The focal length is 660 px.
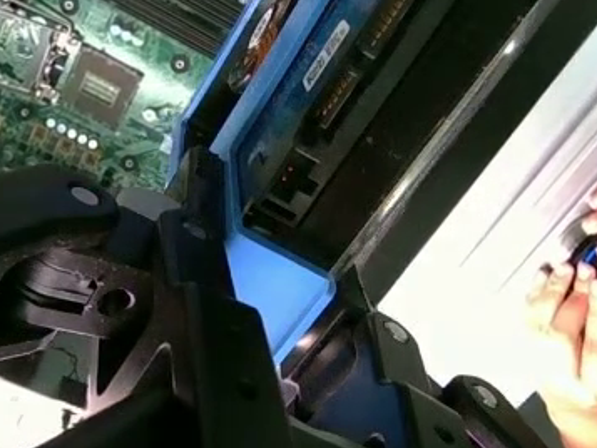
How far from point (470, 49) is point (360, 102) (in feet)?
0.074

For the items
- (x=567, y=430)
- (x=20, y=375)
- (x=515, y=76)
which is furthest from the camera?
(x=567, y=430)

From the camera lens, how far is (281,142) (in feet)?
0.470

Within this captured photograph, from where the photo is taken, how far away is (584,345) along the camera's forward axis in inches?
19.68

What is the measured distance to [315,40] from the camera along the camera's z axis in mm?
145

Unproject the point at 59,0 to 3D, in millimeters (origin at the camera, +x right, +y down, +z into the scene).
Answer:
(-142, -134, 387)

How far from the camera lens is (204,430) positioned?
7.3 cm

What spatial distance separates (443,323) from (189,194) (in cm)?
43.8

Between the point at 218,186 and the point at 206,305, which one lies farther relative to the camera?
the point at 218,186

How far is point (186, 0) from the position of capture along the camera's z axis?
1.282ft

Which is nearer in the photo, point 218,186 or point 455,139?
point 218,186

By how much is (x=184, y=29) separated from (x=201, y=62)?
0.077 ft

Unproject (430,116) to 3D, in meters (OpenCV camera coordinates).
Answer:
(0.026, -0.021, 0.137)

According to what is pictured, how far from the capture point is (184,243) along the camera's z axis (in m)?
0.111

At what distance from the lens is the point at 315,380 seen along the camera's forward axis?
0.435ft

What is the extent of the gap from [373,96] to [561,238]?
1.386 feet

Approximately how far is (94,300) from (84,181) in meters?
0.021

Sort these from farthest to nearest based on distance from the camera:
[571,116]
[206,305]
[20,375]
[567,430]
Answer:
[567,430] > [571,116] > [20,375] > [206,305]

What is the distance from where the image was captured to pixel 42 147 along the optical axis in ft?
1.392

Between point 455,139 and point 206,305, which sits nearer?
point 206,305

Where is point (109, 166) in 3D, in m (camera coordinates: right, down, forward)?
(-0.127, -0.039, 0.435)

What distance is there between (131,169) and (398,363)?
13.74 inches

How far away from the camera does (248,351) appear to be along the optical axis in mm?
89
